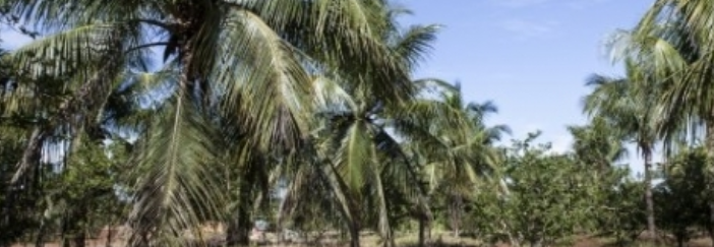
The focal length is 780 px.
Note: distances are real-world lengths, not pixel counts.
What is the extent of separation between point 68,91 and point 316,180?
453 centimetres

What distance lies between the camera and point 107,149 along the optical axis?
69.3 feet

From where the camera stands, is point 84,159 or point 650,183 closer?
point 84,159

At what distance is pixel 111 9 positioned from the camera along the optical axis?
10007 mm

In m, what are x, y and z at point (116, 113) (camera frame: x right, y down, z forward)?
(-6.22, -0.26, 20.49)

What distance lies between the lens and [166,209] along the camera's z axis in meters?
8.08

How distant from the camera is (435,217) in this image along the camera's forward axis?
129 ft

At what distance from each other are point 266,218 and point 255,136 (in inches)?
931

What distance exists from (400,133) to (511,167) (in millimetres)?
3472

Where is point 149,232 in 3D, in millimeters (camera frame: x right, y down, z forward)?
(-2159, 1130, 8222)

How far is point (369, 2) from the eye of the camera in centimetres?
1046

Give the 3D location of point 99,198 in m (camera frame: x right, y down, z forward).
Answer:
(-6.97, 2.03, 21.46)

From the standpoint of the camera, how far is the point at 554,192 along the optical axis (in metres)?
21.5

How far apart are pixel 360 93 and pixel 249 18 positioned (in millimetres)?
8154

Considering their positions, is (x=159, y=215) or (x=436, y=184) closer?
(x=159, y=215)

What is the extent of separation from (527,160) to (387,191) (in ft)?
14.5

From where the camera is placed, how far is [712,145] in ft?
64.8

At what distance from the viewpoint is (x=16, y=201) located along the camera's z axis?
31.2 ft

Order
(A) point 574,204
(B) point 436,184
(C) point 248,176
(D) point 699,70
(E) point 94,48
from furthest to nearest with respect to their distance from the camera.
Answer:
(B) point 436,184 > (A) point 574,204 > (C) point 248,176 > (E) point 94,48 > (D) point 699,70

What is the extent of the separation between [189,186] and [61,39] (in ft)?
10.1

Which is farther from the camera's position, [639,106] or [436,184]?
[436,184]

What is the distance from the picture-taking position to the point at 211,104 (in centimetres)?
1022

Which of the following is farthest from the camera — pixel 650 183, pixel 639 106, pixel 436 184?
pixel 436 184
